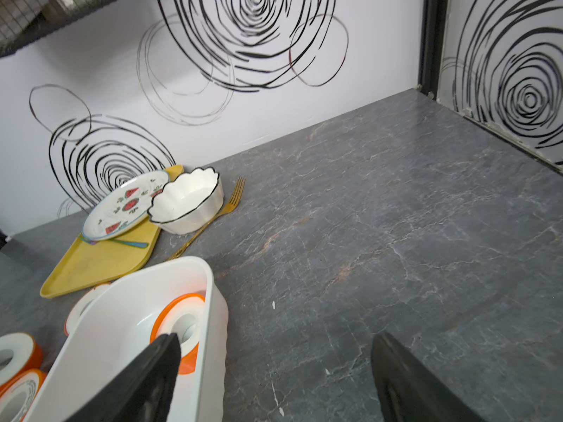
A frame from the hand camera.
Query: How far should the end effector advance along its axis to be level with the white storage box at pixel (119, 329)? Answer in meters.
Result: 0.133 meters.
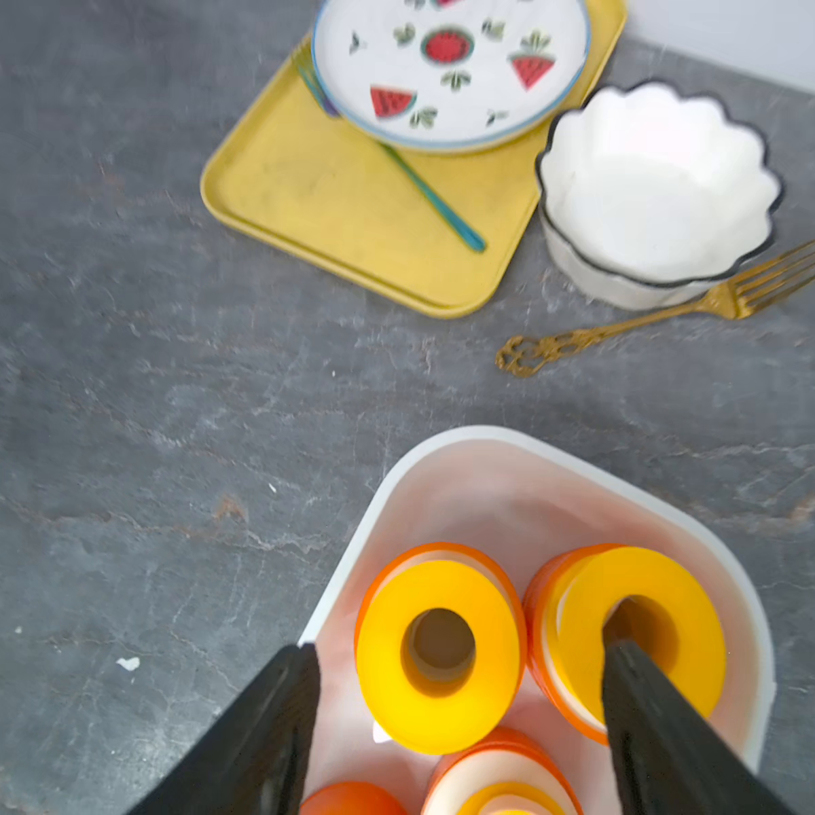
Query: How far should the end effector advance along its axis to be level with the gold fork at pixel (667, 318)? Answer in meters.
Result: 0.216 meters.
